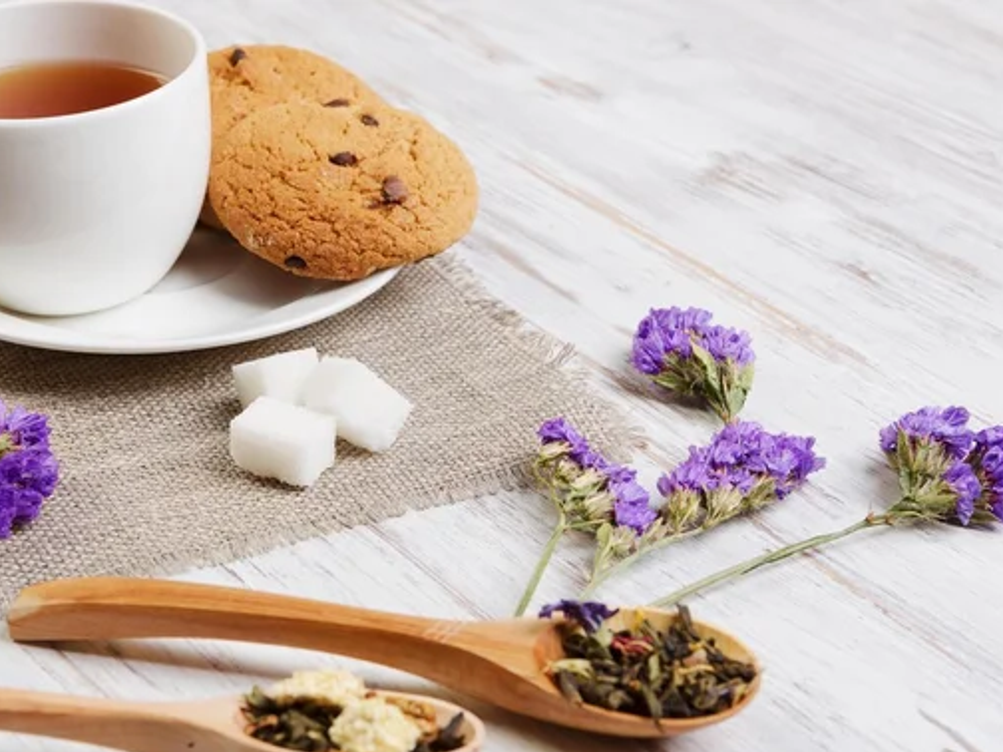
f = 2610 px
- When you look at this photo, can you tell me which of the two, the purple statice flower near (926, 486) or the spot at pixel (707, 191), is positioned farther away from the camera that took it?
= spot at pixel (707, 191)
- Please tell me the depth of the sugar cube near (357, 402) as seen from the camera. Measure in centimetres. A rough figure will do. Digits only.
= 62
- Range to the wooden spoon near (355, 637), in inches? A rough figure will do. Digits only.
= 21
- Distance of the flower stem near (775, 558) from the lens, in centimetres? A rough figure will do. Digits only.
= 59
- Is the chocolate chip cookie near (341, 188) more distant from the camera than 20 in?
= yes
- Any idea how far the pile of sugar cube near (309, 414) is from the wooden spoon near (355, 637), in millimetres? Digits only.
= 84
